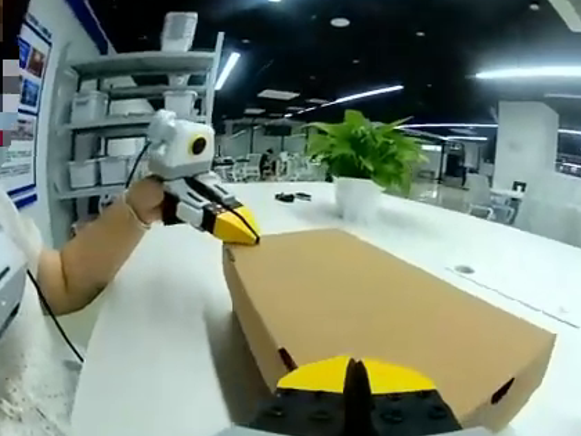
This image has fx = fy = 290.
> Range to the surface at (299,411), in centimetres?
7.2cm
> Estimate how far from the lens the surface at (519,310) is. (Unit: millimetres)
308mm
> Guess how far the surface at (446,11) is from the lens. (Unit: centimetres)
210.3cm
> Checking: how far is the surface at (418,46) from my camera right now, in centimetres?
307.5cm
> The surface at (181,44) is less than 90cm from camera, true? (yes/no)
no
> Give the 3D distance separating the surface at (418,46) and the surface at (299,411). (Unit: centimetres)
413.0cm
